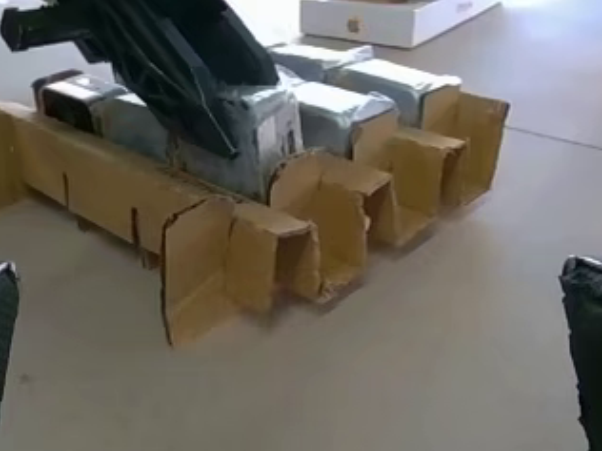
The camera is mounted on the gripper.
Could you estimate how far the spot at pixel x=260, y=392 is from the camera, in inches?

8.4 in

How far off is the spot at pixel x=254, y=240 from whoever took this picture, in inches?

9.0 in

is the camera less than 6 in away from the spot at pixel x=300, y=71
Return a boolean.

False

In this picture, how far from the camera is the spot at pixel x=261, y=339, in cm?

23.4 cm

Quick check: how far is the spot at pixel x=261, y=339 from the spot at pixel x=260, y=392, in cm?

2.5 cm

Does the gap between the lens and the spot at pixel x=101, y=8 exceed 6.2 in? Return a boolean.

True

